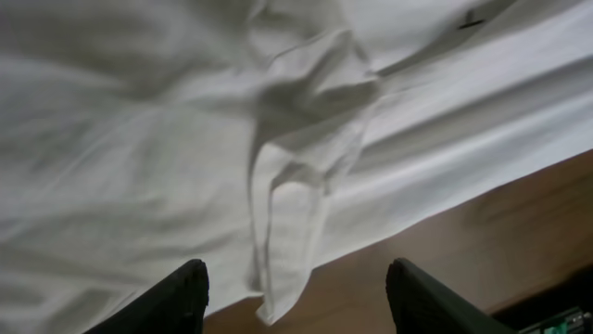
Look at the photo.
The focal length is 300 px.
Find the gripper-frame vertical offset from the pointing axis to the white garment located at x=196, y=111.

up: 33 millimetres

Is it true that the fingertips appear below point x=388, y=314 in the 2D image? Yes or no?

no

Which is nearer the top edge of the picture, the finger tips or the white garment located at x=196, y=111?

the white garment located at x=196, y=111

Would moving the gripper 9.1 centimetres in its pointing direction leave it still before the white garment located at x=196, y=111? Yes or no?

no

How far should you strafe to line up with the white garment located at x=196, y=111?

left: 47 millimetres

